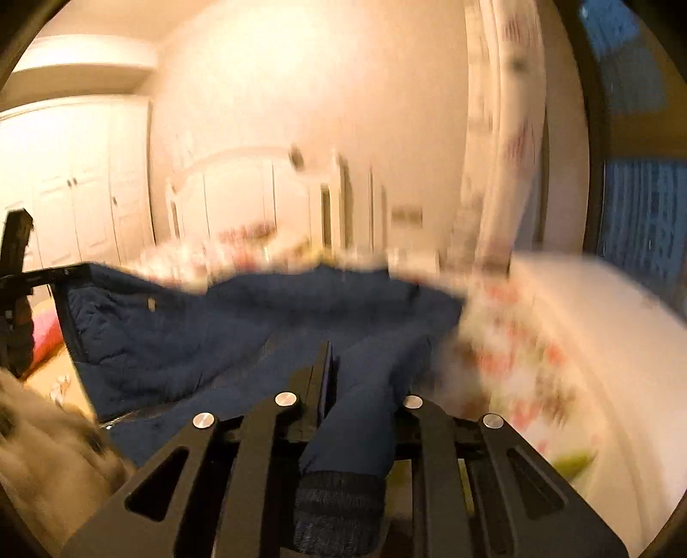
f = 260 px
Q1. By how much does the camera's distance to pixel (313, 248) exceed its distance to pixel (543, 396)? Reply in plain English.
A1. Close to 1262 millimetres.

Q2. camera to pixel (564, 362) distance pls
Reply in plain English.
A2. That's 303 millimetres.

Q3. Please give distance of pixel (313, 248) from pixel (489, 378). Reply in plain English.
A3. Roughly 1312 millimetres.

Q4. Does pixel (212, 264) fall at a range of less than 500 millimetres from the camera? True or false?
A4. False

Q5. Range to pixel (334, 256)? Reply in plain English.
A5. About 1411 millimetres from the camera.

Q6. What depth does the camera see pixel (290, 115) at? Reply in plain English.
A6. Looks like 1364 millimetres.

